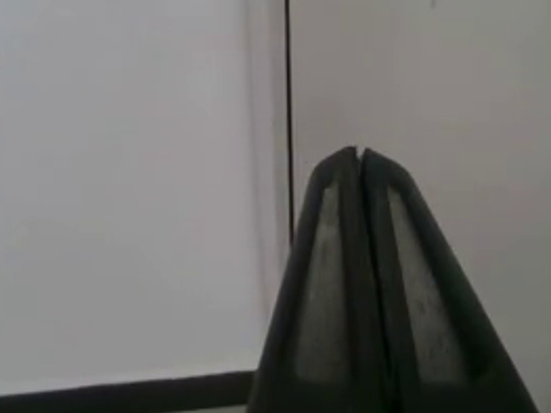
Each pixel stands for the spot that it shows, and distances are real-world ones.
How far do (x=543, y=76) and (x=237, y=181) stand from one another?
36.9 centimetres

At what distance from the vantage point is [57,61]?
60.7cm

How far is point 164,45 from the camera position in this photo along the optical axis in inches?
23.94

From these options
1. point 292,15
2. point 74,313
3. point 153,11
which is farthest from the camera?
point 74,313

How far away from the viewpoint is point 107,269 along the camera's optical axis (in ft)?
2.429

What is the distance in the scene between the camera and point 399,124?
38.6 centimetres

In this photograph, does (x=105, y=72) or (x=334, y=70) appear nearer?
(x=334, y=70)

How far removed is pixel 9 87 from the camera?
2.017 ft

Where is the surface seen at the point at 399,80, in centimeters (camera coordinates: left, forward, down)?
(-6.7, 36.9, -6.9)

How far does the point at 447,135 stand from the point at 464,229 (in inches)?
3.04

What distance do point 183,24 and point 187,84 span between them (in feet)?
0.187

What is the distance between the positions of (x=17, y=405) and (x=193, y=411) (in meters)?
0.211

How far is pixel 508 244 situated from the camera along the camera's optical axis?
456 mm

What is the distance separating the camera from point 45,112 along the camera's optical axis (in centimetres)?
63.1

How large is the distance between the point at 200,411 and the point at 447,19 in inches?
26.04

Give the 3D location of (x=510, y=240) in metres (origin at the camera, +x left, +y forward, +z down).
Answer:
(-0.158, 0.455, 0.023)

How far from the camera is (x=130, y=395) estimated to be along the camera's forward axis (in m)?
0.844

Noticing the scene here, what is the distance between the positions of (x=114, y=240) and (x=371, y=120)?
0.413 meters

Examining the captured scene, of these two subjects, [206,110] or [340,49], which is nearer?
[340,49]

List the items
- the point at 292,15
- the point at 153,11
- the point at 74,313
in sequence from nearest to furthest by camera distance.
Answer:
the point at 292,15 < the point at 153,11 < the point at 74,313

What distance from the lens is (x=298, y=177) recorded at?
15.52 inches

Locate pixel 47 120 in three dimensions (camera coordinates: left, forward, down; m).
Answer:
(0.210, 0.636, -0.079)

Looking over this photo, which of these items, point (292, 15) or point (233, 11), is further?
point (233, 11)
